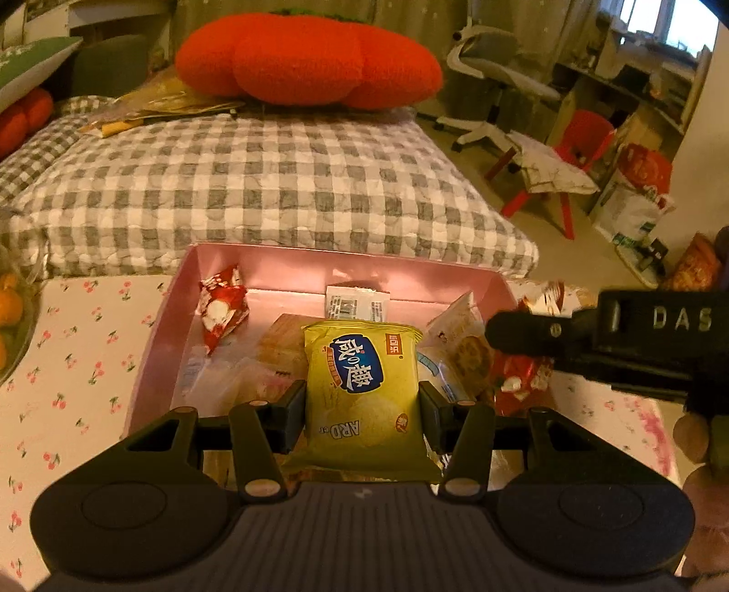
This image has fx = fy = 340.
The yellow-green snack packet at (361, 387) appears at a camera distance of 0.145 m.
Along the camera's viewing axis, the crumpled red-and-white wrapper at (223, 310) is 0.209 m out.
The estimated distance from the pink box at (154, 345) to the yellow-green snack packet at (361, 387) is 0.126 m.
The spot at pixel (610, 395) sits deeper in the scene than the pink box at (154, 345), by 0.087 m.
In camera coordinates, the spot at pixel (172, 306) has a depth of 0.200 m.
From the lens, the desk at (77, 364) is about 0.191 m away.
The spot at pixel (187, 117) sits 0.336 m from the camera.
